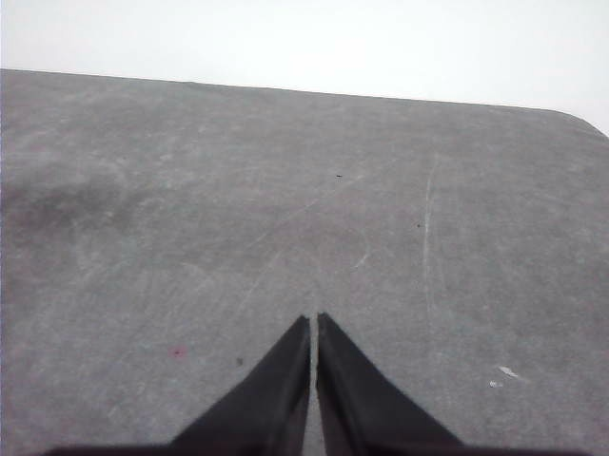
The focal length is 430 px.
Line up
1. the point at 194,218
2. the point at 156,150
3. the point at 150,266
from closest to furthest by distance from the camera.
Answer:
the point at 150,266
the point at 194,218
the point at 156,150

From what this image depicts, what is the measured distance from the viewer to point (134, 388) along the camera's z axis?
0.231 m

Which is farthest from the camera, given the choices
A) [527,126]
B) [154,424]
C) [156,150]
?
[527,126]

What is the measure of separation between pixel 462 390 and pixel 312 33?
0.562 m

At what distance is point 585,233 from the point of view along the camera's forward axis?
15.44 inches

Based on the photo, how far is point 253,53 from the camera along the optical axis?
666mm

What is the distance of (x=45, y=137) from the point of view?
48.7 cm

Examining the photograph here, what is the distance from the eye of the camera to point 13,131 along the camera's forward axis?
494 millimetres

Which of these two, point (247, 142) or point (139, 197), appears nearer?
point (139, 197)

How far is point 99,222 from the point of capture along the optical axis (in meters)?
0.355

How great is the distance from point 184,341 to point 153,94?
1.594 ft

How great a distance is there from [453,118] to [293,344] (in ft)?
1.982

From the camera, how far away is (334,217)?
387 mm

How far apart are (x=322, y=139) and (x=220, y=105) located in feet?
0.568

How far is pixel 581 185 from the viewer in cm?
47.3

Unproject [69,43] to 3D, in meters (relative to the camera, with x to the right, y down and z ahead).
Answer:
(-0.377, -0.285, 0.670)

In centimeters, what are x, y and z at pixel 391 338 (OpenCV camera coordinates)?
(5.0, 7.1, 27.2)

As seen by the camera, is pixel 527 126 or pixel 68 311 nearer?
pixel 68 311

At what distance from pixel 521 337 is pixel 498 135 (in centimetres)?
38.2

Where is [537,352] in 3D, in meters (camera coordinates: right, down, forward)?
(0.140, 0.079, 0.270)

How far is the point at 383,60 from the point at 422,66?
0.204 feet

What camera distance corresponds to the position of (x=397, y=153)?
1.697ft

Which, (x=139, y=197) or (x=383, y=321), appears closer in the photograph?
(x=383, y=321)
